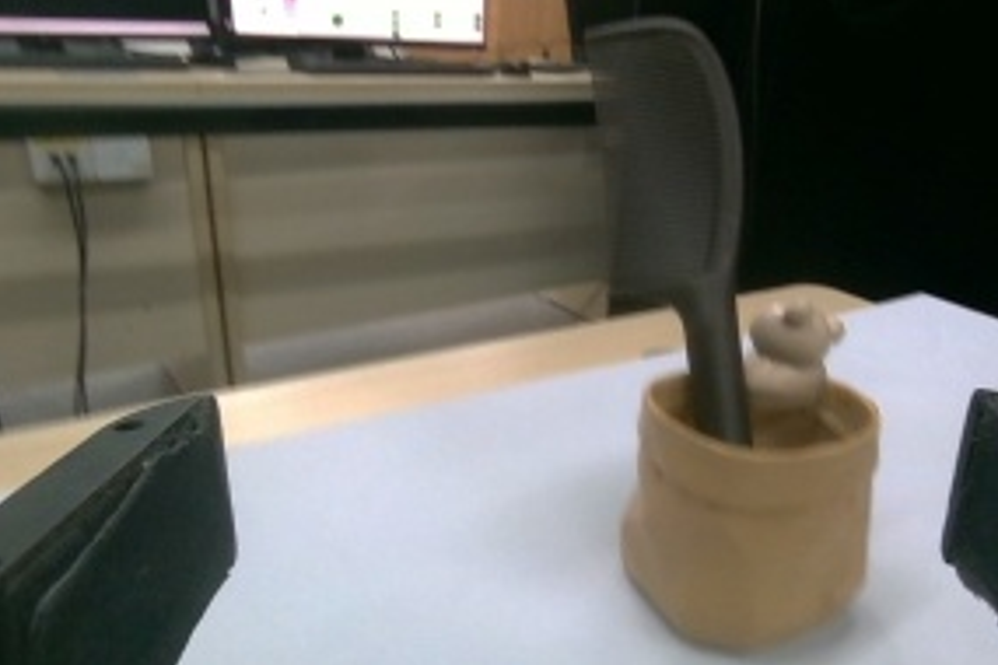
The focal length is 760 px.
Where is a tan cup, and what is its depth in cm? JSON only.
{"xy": [744, 519], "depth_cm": 22.6}
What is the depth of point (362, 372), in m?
0.477
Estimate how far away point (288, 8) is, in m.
1.560
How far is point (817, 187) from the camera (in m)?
1.181
